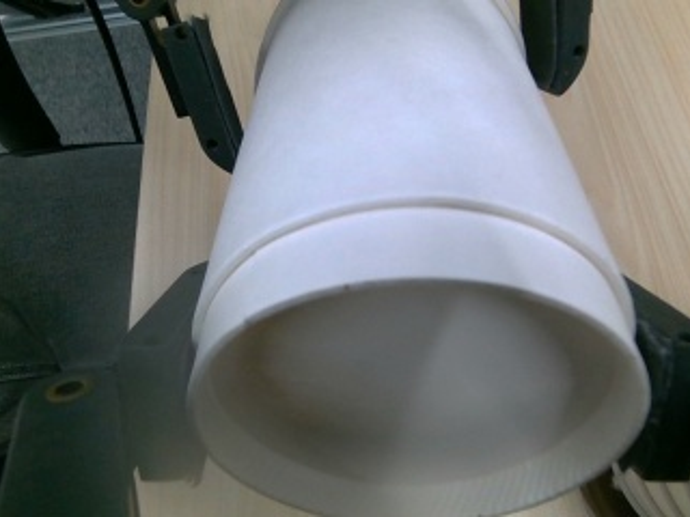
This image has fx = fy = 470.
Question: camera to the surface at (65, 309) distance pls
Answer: It's roughly 34.1 centimetres from the lens.

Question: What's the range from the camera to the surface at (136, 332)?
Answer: Depth: 7.4 centimetres.

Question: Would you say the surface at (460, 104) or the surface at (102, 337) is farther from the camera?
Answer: The surface at (102, 337) is the farther one.

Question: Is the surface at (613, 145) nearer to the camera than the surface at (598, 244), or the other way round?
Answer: Pretty sure it's the surface at (598, 244).

